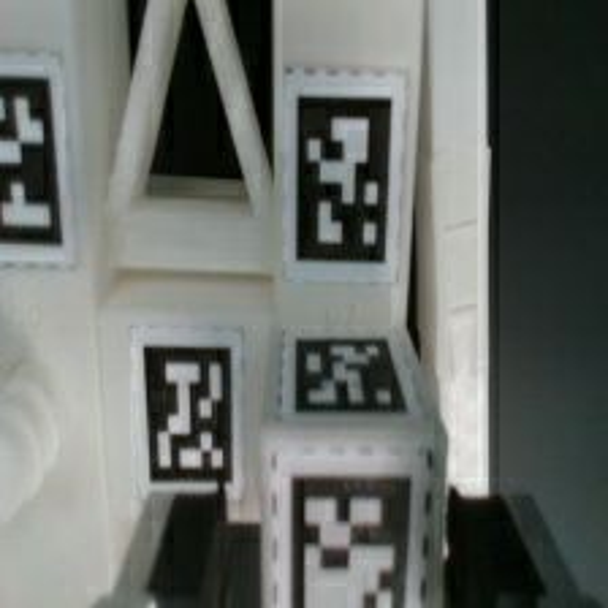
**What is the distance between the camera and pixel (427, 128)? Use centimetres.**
Approximately 9.6 cm.

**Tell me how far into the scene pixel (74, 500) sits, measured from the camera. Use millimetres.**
It's about 104 mm away.

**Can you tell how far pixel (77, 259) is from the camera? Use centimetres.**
Roughly 9.3 cm from the viewpoint.

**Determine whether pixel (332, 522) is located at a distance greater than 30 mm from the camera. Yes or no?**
Yes

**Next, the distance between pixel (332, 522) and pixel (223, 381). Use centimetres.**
That's roughly 4.2 cm.

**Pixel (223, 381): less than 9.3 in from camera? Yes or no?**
Yes

